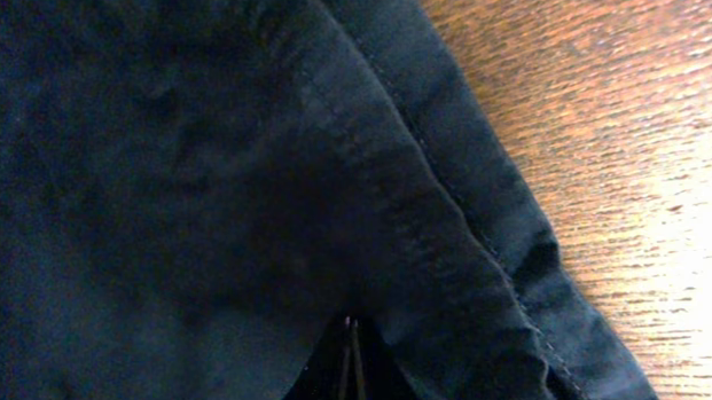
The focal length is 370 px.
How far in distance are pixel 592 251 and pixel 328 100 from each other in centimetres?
5.7

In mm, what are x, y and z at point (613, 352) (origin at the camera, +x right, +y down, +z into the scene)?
(50, 30, 72)

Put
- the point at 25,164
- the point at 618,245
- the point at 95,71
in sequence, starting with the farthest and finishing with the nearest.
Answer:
1. the point at 25,164
2. the point at 95,71
3. the point at 618,245

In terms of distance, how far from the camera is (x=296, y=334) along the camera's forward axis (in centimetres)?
9.5

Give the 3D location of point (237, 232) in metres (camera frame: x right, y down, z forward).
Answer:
(-0.029, 0.008, 0.092)

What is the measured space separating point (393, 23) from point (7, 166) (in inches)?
5.30

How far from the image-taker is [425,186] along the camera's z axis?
73mm

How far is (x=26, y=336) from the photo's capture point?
14.5 centimetres

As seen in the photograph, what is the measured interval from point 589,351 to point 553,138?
0.043 meters

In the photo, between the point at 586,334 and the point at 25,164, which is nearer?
the point at 586,334

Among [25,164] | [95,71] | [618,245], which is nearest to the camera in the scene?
[618,245]

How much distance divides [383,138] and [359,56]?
16mm

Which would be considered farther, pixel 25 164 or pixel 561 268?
pixel 25 164

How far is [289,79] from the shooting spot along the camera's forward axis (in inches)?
2.97

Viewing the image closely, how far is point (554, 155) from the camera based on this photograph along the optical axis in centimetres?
6.4

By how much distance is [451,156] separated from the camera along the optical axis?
0.231 ft

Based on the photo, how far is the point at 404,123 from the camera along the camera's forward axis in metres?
0.071

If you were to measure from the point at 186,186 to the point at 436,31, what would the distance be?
0.069 metres

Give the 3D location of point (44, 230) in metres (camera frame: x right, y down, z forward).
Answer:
(-0.107, 0.011, 0.124)

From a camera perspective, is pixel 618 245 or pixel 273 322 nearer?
pixel 618 245

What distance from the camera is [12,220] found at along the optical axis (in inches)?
5.07

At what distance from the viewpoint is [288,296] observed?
0.093 m

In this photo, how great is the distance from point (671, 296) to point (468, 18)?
0.197 feet
